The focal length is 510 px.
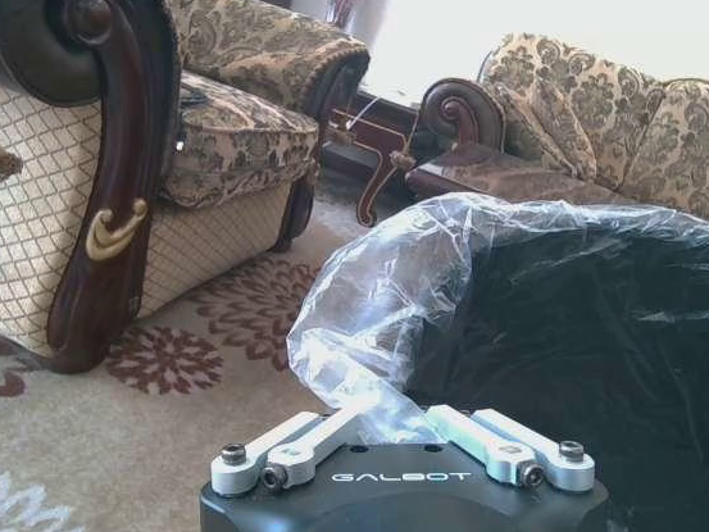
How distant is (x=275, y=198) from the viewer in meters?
1.362

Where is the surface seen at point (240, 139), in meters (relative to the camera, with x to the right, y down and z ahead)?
(-0.210, -0.233, 0.939)

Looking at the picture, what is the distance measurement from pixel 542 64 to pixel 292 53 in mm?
1378

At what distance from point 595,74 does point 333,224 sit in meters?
1.313

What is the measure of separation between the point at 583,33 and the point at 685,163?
782 mm

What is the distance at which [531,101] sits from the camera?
1.862 m

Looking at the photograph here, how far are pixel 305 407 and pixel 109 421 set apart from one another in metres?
0.337

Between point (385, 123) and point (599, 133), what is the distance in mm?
971

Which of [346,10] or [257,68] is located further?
[346,10]

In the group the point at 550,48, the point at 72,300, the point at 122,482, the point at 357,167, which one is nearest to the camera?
the point at 122,482

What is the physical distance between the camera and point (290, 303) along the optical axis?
1.316 meters

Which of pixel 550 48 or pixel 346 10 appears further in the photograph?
pixel 346 10

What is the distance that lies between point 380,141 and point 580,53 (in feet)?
3.315

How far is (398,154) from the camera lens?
1.950 meters

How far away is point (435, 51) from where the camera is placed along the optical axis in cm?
261.5

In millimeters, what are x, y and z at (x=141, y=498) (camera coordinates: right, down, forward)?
(-290, 317, 675)

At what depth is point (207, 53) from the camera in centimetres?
137.9

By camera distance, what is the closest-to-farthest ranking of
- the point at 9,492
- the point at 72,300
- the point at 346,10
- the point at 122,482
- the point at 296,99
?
the point at 9,492 < the point at 122,482 < the point at 72,300 < the point at 296,99 < the point at 346,10

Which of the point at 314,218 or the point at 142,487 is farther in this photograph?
the point at 314,218

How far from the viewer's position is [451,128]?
182.2 cm

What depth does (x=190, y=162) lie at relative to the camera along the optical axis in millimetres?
864

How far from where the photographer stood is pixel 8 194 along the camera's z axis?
72.9 centimetres

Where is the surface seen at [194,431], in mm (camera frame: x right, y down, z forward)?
(-262, 271, 815)
